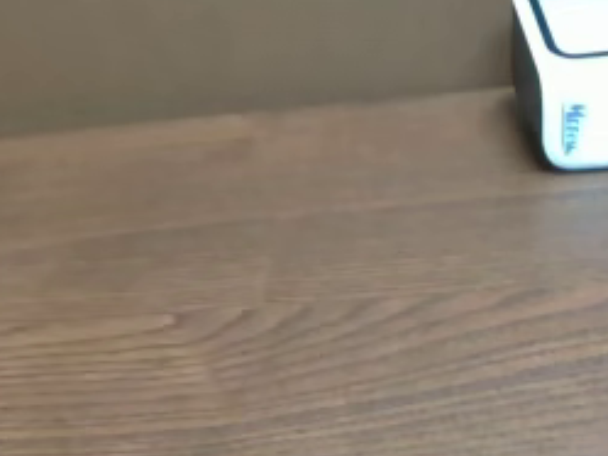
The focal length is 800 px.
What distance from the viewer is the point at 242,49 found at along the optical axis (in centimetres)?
62.5

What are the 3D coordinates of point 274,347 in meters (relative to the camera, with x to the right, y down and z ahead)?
(-0.015, 0.057, 0.379)

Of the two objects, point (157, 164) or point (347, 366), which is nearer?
point (347, 366)

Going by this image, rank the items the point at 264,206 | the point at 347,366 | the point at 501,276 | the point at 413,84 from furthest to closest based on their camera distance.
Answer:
the point at 413,84 > the point at 264,206 > the point at 501,276 > the point at 347,366

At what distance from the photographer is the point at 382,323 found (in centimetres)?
38.9

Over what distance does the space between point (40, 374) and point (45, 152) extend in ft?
0.876

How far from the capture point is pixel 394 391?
0.349 metres

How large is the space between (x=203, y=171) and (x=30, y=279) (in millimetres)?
147

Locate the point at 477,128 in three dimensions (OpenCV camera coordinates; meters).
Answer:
(0.119, -0.070, 0.563)

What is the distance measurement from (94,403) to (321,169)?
0.237m

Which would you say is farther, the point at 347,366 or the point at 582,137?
the point at 582,137

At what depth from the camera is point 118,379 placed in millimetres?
369

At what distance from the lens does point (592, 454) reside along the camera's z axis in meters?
0.311

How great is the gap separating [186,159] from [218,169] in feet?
0.110

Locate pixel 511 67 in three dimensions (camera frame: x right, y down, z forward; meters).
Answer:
(0.145, -0.113, 0.569)

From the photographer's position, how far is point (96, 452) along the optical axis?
331mm

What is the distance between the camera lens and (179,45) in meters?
0.625

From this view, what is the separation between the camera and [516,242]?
0.436m

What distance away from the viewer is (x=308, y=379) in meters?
0.359

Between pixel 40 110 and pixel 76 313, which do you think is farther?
pixel 40 110

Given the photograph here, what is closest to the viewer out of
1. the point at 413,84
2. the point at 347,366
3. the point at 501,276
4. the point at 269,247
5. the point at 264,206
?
the point at 347,366

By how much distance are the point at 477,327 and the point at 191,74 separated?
0.354 m

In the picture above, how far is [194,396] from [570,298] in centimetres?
18.5
